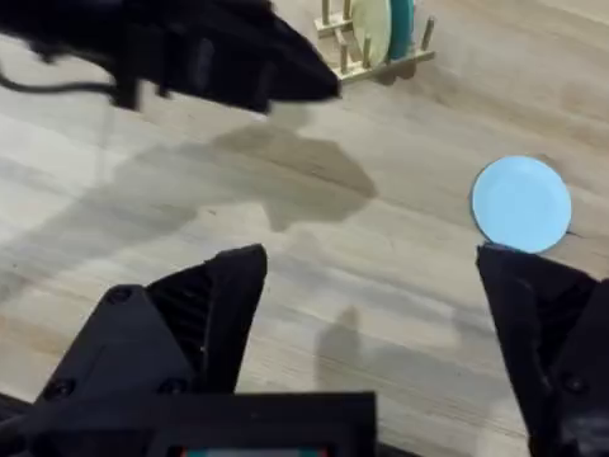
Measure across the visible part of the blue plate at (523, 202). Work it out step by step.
True span ≈ 12.0 cm
Opposite edges: (470, 187), (571, 217)
Span in pixels = √((571 − 470)² + (217 − 187)²) = 105 px
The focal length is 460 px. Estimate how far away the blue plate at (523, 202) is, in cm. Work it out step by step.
Depth = focal length × true span ÷ span in pixels = 460 × 12.0 ÷ 105 = 52.6 cm
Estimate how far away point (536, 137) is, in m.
0.557
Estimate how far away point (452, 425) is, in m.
0.481
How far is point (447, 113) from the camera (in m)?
0.557
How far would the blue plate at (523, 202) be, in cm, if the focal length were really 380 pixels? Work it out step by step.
Depth = focal length × true span ÷ span in pixels = 380 × 12.0 ÷ 105 = 43.4 cm
